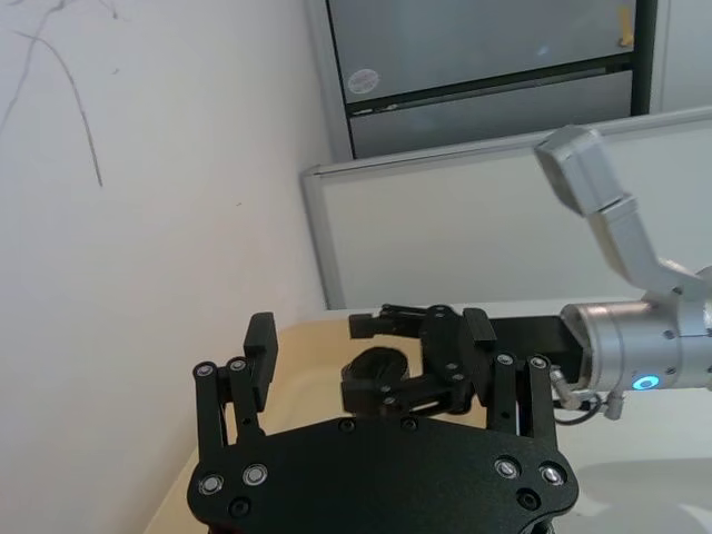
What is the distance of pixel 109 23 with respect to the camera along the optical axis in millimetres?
348

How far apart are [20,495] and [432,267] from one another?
0.631 m

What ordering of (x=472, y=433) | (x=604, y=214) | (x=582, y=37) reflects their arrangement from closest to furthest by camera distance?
(x=472, y=433) < (x=604, y=214) < (x=582, y=37)

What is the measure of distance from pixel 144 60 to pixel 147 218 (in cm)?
14.2

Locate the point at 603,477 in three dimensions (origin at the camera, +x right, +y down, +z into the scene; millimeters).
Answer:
(206, 173, 358)

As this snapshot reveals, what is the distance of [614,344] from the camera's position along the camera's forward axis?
0.248 meters

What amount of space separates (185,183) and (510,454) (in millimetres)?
401

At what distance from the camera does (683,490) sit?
341mm

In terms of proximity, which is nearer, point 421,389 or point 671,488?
point 421,389

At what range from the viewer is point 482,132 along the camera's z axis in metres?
0.926

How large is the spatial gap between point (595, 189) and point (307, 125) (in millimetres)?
669

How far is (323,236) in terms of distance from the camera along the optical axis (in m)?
0.777

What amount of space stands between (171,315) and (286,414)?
18.4cm

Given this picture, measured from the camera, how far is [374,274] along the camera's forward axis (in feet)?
2.599

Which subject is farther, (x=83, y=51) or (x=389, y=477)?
(x=83, y=51)

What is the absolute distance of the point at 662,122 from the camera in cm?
63.7

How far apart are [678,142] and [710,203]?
109mm

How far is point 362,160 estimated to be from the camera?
29.09 inches

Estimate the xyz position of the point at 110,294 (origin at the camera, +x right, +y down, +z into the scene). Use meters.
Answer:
(-0.185, 0.020, 0.329)

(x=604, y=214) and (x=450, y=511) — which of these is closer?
(x=450, y=511)

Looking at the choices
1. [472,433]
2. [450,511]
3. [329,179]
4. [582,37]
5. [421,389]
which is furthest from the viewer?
[582,37]

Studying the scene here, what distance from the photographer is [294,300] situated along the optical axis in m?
0.680

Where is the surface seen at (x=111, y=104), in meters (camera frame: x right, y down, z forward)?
(-0.193, -0.130, 0.344)
